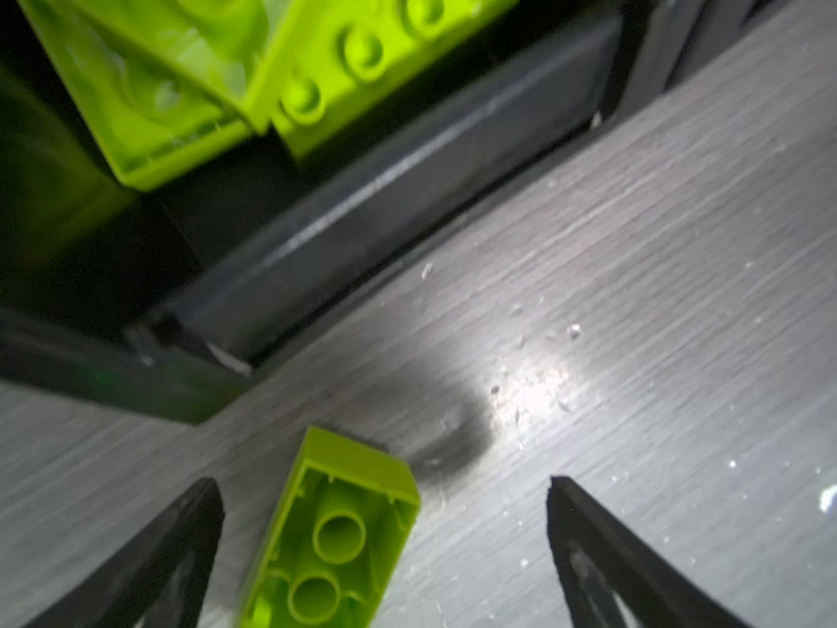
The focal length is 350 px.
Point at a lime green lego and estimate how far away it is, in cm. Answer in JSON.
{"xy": [348, 506], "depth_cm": 8.6}
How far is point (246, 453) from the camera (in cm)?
10.0
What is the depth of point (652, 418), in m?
0.120
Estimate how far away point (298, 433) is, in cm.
10.2
